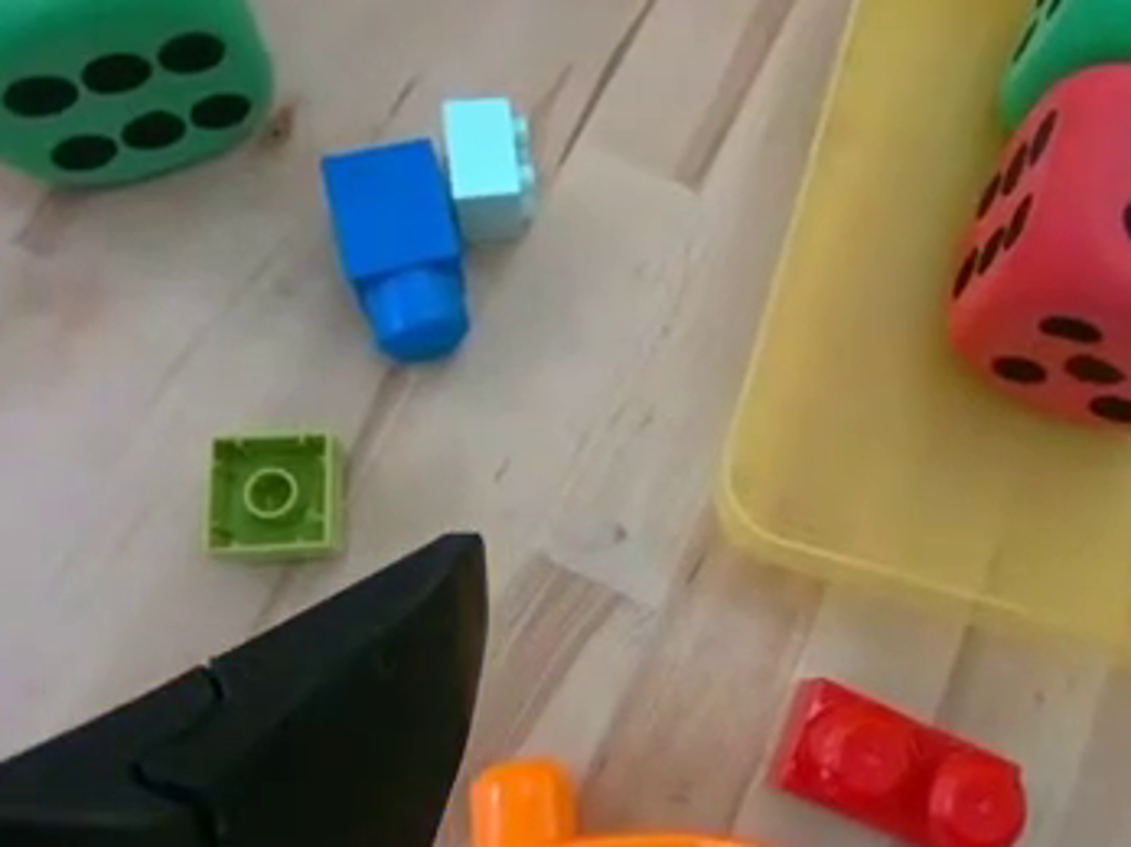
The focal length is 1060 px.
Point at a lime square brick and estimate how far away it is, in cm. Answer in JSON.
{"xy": [275, 473], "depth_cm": 28.4}
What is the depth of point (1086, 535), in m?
0.336
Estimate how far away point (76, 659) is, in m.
0.281
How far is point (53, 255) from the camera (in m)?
0.310
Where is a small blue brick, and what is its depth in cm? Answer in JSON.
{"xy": [382, 184], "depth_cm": 29.9}
